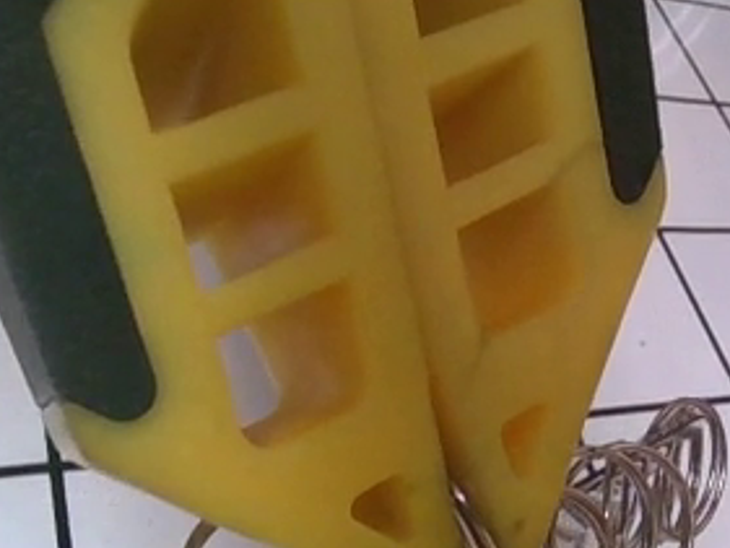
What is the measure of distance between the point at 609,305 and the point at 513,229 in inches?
0.41

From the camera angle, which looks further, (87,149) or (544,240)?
(544,240)

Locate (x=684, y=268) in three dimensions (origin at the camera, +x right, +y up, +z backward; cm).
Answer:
(16.1, 0.3, -50.3)

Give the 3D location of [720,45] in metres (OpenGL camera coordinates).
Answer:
(0.236, 0.152, -0.657)

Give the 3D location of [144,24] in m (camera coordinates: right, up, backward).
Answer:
(-0.014, 0.016, -0.067)

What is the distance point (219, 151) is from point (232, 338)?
21 millimetres

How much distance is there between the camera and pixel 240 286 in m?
0.071

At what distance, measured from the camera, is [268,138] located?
69 millimetres

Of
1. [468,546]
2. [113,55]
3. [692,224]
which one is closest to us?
[113,55]

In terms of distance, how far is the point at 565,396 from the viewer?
0.085 m

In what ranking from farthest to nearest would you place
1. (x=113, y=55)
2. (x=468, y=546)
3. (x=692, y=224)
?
(x=692, y=224)
(x=468, y=546)
(x=113, y=55)

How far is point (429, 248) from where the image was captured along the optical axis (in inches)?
3.00

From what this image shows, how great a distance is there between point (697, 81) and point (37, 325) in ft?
2.000

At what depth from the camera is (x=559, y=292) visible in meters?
0.084

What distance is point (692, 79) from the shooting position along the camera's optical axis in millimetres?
617

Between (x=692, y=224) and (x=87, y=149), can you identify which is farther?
(x=692, y=224)

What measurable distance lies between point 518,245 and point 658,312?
16.13 inches

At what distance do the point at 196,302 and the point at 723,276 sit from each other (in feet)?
1.584

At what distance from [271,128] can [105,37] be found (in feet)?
0.039

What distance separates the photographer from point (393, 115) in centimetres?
7.3

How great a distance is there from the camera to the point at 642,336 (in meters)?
0.463

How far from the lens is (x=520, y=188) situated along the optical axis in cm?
7.9
